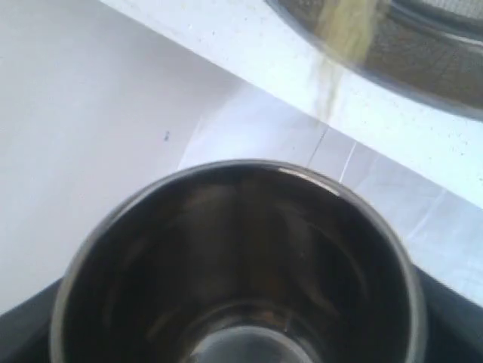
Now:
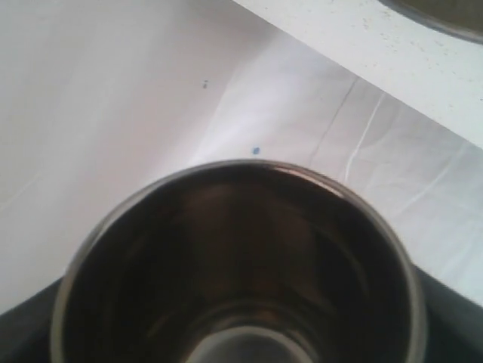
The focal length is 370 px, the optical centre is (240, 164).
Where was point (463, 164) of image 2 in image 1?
[443, 211]
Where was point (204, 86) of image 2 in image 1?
[166, 138]
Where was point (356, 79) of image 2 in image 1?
[327, 127]
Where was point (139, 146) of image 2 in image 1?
[92, 210]
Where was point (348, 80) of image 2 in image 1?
[318, 131]
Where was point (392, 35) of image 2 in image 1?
[364, 89]
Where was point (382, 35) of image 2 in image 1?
[353, 89]
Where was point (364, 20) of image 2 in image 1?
[333, 74]
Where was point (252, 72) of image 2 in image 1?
[217, 124]
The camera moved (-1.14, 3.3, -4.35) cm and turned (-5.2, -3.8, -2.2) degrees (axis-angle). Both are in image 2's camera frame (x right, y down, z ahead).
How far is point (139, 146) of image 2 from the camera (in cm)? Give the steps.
Match in image 1: (92, 210)
Lens distortion: small
Corrected for the turn = (92, 210) rotated by (5.2, 3.8, 2.2) degrees = (120, 170)
Parallax in y = 170 − 146 = 24 px
Pixels from centre = 170 − 164 = 6 px
Depth = (focal length × move down − pixels from centre × move ahead) ÷ parallax = (370 × 3.3 − 6 × (-4.35)) ÷ 24 = (1221 − (-26.1)) ÷ 24 = 1247.1 ÷ 24 = 52.0 cm
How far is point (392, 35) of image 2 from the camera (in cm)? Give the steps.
Match in image 1: (364, 89)
Lens distortion: small
Corrected for the turn = (364, 89) rotated by (5.2, 3.8, 2.2) degrees = (399, 56)
Parallax in y = 56 − 35 = 21 px
Pixels from centre = 56 − 164 = -108 px
Depth = (focal length × move down − pixels from centre × move ahead) ÷ parallax = (370 × 3.3 − (-108) × (-4.35)) ÷ 21 = (1221 − 469.8) ÷ 21 = 751.2 ÷ 21 = 35.8 cm
